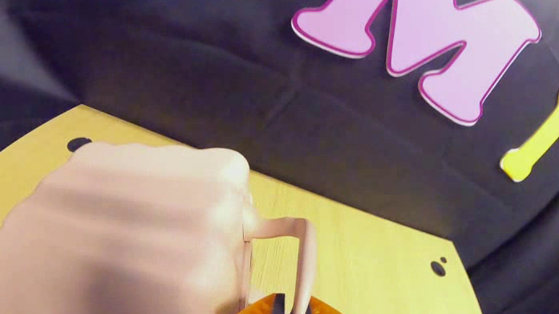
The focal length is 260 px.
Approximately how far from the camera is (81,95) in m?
0.426

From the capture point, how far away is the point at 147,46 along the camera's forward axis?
34.6 cm

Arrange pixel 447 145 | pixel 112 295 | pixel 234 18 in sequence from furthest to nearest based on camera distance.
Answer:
pixel 447 145
pixel 234 18
pixel 112 295

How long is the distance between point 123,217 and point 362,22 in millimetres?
370

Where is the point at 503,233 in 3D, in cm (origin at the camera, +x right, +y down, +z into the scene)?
(70.9, 25.5, 54.7)

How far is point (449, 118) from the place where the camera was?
372 mm

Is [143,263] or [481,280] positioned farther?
[481,280]

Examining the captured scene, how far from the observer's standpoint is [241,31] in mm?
328

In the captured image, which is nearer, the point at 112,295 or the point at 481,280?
the point at 112,295

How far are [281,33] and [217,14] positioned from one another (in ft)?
0.323

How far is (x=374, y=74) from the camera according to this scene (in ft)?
1.152

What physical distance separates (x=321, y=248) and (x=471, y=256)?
64.0 cm

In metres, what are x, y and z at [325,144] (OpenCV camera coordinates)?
(0.080, -0.025, 0.445)

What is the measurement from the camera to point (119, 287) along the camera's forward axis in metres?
0.104

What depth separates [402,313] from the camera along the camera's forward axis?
343 mm

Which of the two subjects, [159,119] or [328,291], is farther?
[159,119]

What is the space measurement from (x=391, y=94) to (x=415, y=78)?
0.050 m

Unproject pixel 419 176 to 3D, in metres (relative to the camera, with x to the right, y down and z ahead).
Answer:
(0.280, 0.040, 0.461)

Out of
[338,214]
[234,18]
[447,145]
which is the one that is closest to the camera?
[234,18]

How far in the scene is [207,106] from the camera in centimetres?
42.0

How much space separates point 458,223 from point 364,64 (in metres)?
0.529

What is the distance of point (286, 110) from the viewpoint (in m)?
0.410

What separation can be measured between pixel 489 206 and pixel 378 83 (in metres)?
0.494
